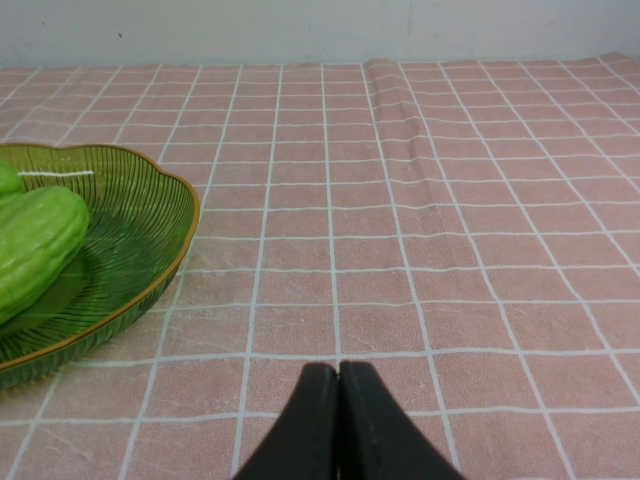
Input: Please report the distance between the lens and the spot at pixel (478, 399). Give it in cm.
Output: It's 30.3 cm away.
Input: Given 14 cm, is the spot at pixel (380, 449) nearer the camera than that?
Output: yes
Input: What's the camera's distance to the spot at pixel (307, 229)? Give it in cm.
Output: Estimated at 43.7 cm.
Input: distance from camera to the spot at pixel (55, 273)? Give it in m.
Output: Roughly 0.361 m.
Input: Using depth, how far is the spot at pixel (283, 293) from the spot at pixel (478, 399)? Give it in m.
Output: I get 0.134 m.
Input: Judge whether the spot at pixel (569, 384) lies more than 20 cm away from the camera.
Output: yes
